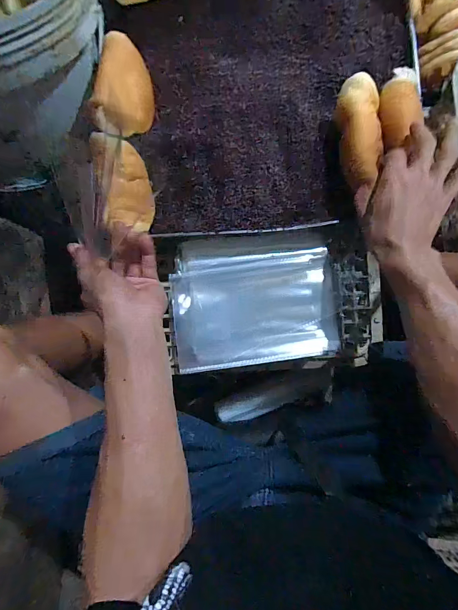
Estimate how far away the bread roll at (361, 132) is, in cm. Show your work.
Opposite edges: (355, 73), (364, 186)
Actual span: about 14.4 cm
Span in the image = sqrt((364 - 355)^2 + (186 - 73)^2) = 113 px
Focal length: about 330 px
Depth = focal length * actual span / span in the image = 330 * 14.4 / 113 = 42.1 cm
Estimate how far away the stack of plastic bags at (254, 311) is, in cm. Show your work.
Opposite edges: (170, 312), (336, 292)
Actual span: about 24.6 cm
Span in the image = sqrt((336 - 170)^2 + (312 - 292)^2) = 167 px
Depth = focal length * actual span / span in the image = 330 * 24.6 / 167 = 48.6 cm
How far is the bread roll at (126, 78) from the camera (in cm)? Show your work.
Opposite edges: (123, 33), (123, 136)
Actual span: about 13.7 cm
Span in the image = 136 - 33 = 103 px
Depth = focal length * actual span / span in the image = 330 * 13.7 / 103 = 43.9 cm
